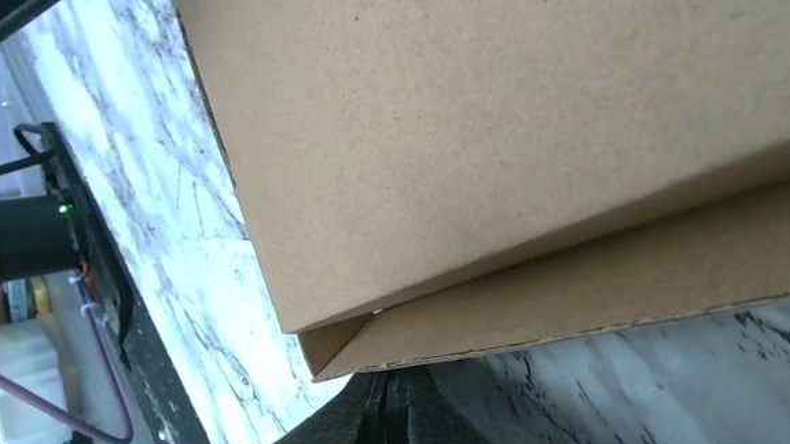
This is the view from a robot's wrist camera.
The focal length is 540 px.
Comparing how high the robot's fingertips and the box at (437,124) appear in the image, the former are lower.
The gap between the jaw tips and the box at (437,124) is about 7.9 cm.
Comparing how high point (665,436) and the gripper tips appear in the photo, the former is lower.
